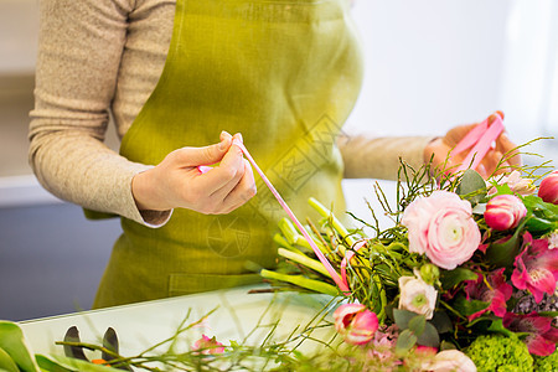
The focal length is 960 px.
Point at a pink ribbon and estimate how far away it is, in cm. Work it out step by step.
Location: (296, 223)
Edge pixels: (234, 139), (349, 293)
Apparent span = sqrt((349 - 234)^2 + (293 - 139)^2) = 192 px
True span: about 17.4 cm
Distance = focal length * true span / apparent span = 960 * 17.4 / 192 = 87.0 cm
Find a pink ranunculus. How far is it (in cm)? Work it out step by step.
Location: (442, 228)
Edge pixels: (416, 200), (469, 258)
Apparent span = sqrt((469 - 416)^2 + (258 - 200)^2) = 79 px
True span: about 6.0 cm
Distance = focal length * true span / apparent span = 960 * 6.0 / 79 = 72.9 cm
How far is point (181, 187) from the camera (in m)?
0.849
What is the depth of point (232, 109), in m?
1.004
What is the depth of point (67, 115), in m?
1.005
